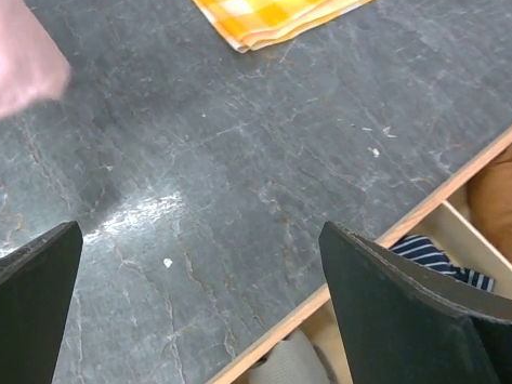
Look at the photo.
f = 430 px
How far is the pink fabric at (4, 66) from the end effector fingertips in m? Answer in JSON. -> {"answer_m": 0.173}
